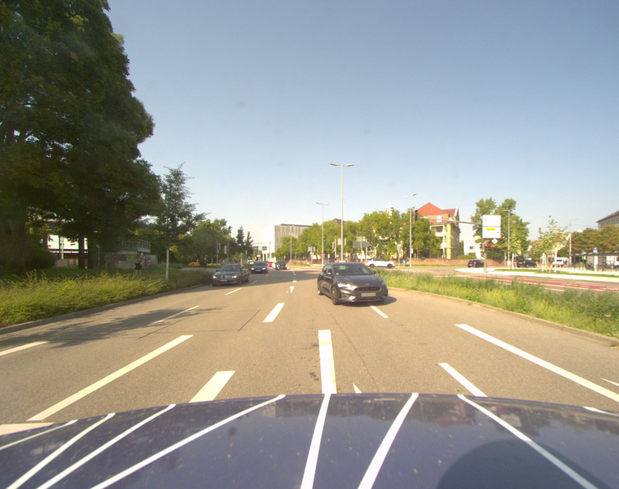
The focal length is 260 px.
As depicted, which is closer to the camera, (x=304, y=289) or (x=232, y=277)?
(x=304, y=289)

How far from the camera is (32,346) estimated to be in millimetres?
5801

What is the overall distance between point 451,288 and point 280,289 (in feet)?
29.5

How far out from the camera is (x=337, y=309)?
842 centimetres

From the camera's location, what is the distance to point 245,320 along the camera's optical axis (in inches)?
292

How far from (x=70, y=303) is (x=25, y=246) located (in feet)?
55.3

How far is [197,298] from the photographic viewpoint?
12532 millimetres

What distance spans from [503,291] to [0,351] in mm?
13197

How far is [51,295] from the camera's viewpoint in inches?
328

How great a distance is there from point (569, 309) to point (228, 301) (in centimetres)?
1105

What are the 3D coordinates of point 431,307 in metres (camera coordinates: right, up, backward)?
(4.00, -2.06, -7.99)

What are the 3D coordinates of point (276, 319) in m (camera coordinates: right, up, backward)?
(-0.91, -2.17, -7.36)

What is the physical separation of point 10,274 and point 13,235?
2.64 metres

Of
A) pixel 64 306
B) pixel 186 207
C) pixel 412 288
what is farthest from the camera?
pixel 186 207

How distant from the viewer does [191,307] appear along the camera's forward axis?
1008 cm

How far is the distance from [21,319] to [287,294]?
8.39 meters

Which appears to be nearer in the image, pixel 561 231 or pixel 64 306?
pixel 64 306

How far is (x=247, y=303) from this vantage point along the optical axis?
10.5 metres

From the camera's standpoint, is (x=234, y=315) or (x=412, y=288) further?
(x=412, y=288)

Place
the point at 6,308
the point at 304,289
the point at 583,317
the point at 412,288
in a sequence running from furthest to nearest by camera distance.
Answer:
the point at 304,289 → the point at 412,288 → the point at 6,308 → the point at 583,317

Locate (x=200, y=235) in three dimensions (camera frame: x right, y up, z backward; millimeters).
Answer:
(-19891, 1536, -49786)

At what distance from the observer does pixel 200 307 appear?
995cm

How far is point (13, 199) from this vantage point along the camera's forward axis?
13.0 meters
